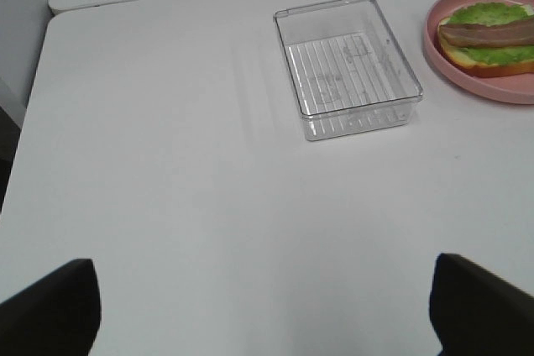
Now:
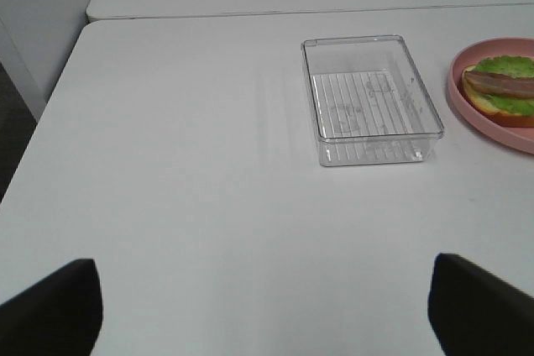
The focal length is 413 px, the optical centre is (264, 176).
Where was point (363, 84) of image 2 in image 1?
[340, 49]
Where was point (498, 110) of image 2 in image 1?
[475, 62]
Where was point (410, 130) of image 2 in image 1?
[390, 93]
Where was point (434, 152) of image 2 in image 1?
[416, 112]
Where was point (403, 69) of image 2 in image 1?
[378, 30]
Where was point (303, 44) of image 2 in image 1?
[275, 15]
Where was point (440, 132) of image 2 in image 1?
[419, 95]
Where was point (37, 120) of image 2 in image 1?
[20, 127]
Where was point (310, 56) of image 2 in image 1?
[283, 27]
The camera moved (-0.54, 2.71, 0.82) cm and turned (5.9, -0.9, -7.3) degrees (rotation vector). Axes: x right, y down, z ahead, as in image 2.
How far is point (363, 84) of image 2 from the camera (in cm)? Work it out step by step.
In image 1: (340, 49)
Lens distortion: small
Without the rotation = (340, 49) rotated by (-5.9, 0.9, 7.3) degrees = (357, 105)
Parallax in y = 105 - 84 = 21 px
Pixels from centre = 105 - 176 = -71 px
Depth = (focal length × move down - pixels from centre × move ahead) / parallax = (413 × 2.71 - (-71) × 0.82) / 21 = (1119.23 - (-58.22)) / 21 = 1177.45 / 21 = 56.1 cm
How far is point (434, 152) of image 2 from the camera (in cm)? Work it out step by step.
In image 1: (416, 112)
Lens distortion: small
Without the rotation = (416, 112) rotated by (-5.9, 0.9, 7.3) degrees = (426, 175)
Parallax in y = 175 - 152 = 23 px
Pixels from centre = 175 - 176 = -1 px
Depth = (focal length × move down - pixels from centre × move ahead) / parallax = (413 × 2.71 - (-1) × 0.82) / 23 = (1119.23 - (-0.82)) / 23 = 1120.05 / 23 = 48.7 cm
